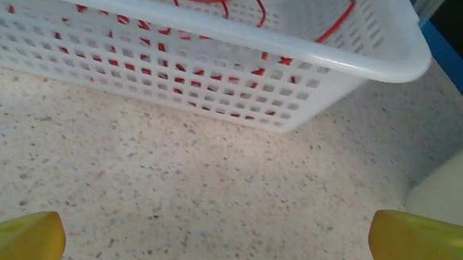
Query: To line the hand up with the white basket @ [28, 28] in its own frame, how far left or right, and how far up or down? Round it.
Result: Move the gripper 11 cm left and 4 cm up.
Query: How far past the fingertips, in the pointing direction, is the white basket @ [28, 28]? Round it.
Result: The white basket @ [28, 28] is 11 cm ahead.
